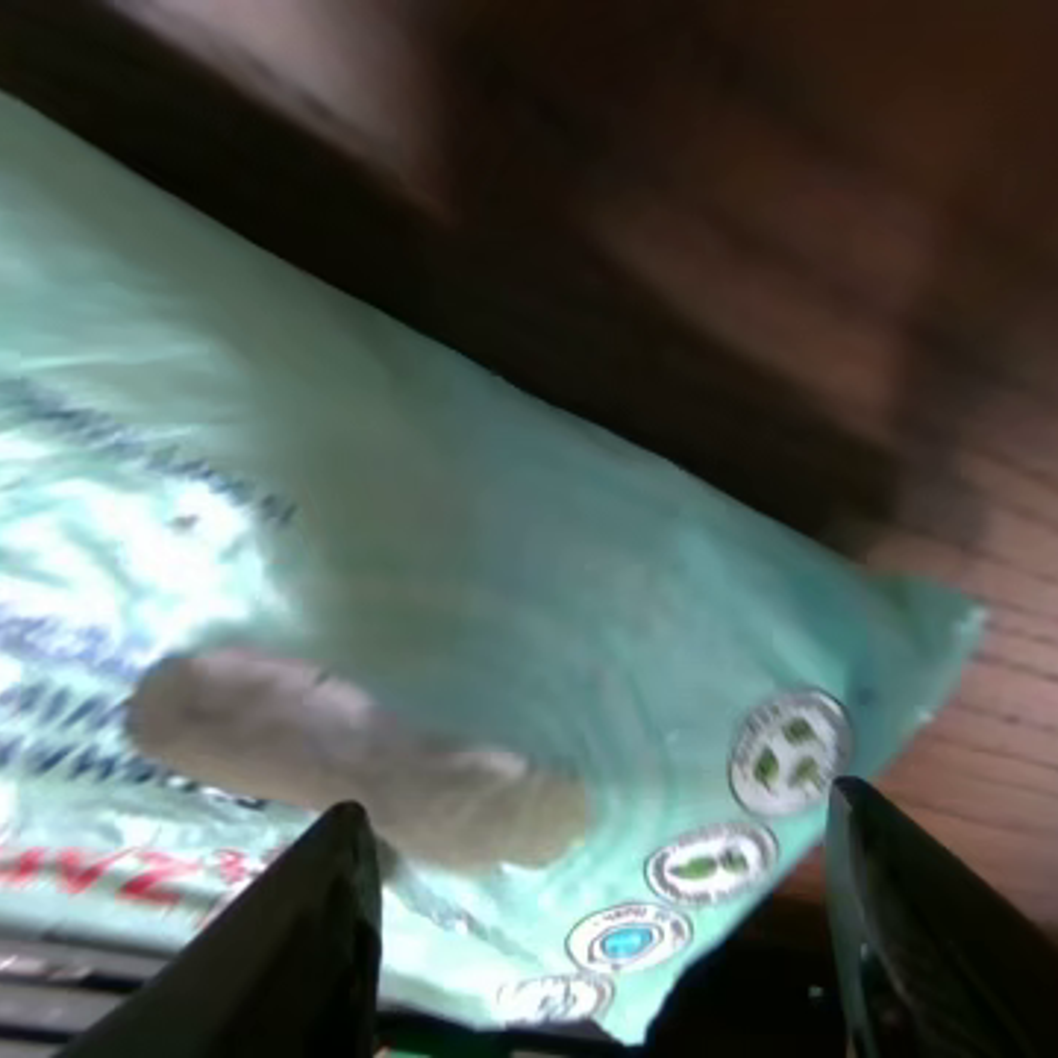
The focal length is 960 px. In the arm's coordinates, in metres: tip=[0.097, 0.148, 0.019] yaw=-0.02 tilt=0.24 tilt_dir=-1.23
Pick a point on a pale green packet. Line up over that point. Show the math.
Pale green packet: pixel (77, 454)
Spot straight below the gripper: (573, 867)
Error right in the picture ~ -0.036 m
Error up in the picture ~ 0.047 m
Picture right, in the arm's axes = (cos(yaw), sin(yaw)) = (cos(-0.02), sin(-0.02)) = (1.000, -0.020)
Picture up, in the arm's axes = (-sin(yaw), cos(yaw)) = (0.020, 1.000)
Move = error right * picture right + error up * picture up = -0.036 * (1.000, -0.020) + 0.047 * (0.020, 1.000) = (-0.035, 0.048) m
Goal = tip + move = (0.097, 0.148) + (-0.035, 0.048) = (0.062, 0.196) m
Distance to move = sqrt((-0.035)**2 + 0.048**2) = 0.059 m
Lined up before moving (within 0.02 m)? 0.059 >= 0.02, so no
